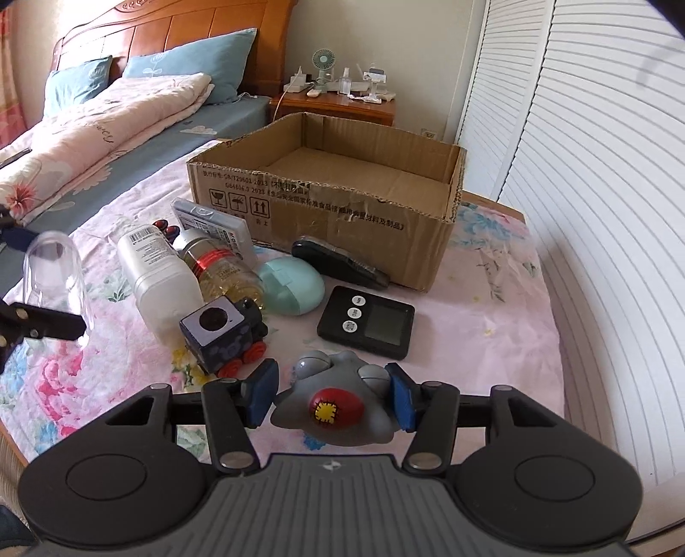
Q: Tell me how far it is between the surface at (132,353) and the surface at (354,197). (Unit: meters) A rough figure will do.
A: Around 0.21 meters.
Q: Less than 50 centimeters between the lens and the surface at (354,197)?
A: yes
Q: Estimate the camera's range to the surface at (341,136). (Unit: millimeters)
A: Estimated at 439 millimeters.
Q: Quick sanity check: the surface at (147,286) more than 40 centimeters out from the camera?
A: no
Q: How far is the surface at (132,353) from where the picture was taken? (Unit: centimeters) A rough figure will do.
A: Estimated at 21 centimeters.
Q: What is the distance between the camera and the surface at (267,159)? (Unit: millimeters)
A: Maybe 399 millimeters.
